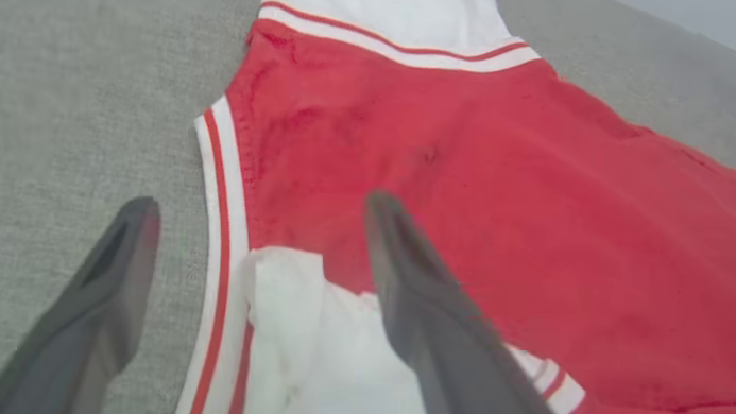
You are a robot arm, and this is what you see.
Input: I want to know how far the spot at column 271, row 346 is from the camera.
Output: Around 17.8 cm.
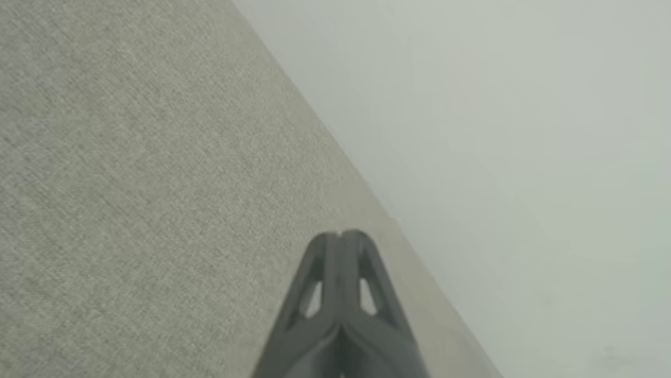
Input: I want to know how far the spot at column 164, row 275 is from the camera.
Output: Around 22.1 cm.
